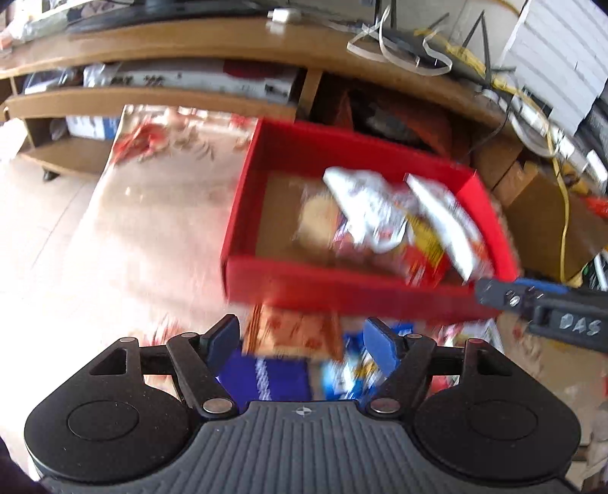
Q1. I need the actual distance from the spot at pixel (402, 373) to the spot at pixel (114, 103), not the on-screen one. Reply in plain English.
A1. Straight-line distance, the spot at pixel (402, 373) to the spot at pixel (114, 103): 49.8 centimetres.

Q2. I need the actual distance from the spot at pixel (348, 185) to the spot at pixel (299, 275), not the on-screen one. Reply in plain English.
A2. Straight-line distance, the spot at pixel (348, 185) to the spot at pixel (299, 275): 9.9 centimetres.

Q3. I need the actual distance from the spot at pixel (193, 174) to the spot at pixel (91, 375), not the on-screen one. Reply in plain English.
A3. Straight-line distance, the spot at pixel (193, 174) to the spot at pixel (91, 375): 28.1 centimetres.

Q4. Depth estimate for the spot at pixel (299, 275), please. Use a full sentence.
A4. The camera sees the spot at pixel (299, 275) at a depth of 18.5 centimetres.

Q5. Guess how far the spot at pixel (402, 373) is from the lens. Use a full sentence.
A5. From the viewpoint of this photo, the spot at pixel (402, 373) is 7.5 centimetres away.

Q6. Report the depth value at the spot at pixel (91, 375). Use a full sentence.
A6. The distance from the camera to the spot at pixel (91, 375) is 6.0 centimetres.

